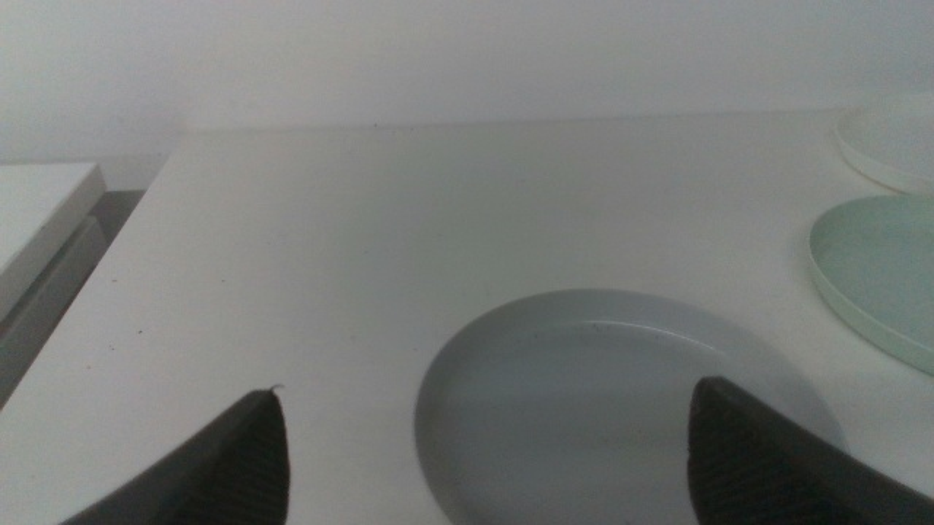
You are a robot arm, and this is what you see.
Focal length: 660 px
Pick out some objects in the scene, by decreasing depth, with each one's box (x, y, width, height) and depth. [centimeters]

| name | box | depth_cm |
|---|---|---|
| white plate | [835, 92, 99, 102] | 56.2 |
| light green plate | [810, 195, 124, 180] | 42.0 |
| white plate | [416, 290, 426, 235] | 31.6 |

